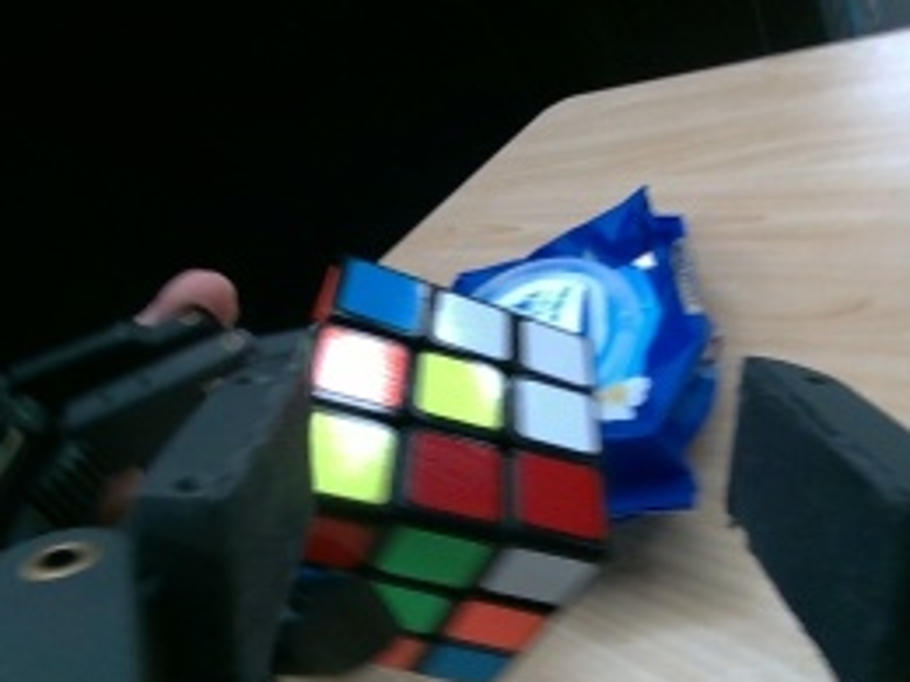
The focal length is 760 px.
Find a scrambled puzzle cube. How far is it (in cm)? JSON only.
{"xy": [453, 431], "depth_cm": 13.4}
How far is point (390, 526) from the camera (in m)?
0.122
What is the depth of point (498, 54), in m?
1.442
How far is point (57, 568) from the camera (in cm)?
6.5
